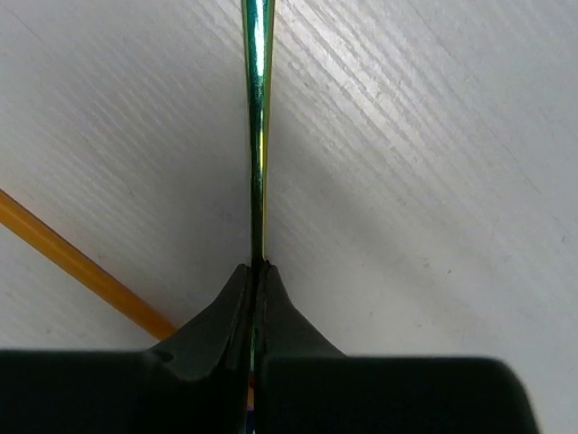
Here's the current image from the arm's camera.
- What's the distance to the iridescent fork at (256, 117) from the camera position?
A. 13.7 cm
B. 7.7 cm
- A
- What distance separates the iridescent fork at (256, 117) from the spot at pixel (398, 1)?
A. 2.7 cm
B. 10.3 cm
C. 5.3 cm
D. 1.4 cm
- C
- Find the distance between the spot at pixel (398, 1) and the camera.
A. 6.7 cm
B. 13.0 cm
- B
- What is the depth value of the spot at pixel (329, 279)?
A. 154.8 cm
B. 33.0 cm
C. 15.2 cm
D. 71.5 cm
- C
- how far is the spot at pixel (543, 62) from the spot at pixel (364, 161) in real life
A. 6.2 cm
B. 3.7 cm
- A
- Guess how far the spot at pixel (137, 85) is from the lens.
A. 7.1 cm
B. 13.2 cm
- B
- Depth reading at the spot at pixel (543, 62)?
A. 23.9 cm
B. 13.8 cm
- B
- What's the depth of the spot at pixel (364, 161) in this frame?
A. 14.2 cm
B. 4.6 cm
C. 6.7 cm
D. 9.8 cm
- A
